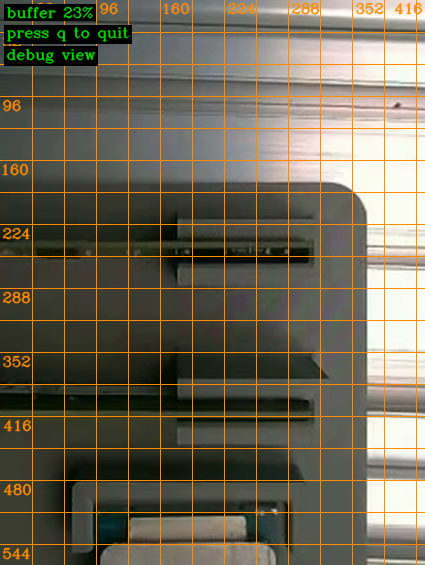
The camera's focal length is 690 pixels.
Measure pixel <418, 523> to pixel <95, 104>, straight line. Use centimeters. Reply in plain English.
They're about 14.3 centimetres apart.
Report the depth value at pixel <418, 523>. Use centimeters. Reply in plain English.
The depth is 19.9 centimetres.
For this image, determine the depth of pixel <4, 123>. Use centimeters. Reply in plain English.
It's 17.8 centimetres away.
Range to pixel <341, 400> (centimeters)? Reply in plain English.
Roughly 18.7 centimetres.
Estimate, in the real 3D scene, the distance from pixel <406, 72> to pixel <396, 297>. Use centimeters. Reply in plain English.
Around 6.1 centimetres, point to point.
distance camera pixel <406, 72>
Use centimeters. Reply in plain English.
Pixel <406, 72> sits about 18.6 centimetres away.
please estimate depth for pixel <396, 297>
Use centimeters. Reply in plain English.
Depth: 19.1 centimetres.
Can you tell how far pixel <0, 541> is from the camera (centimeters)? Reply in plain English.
Around 18.5 centimetres.
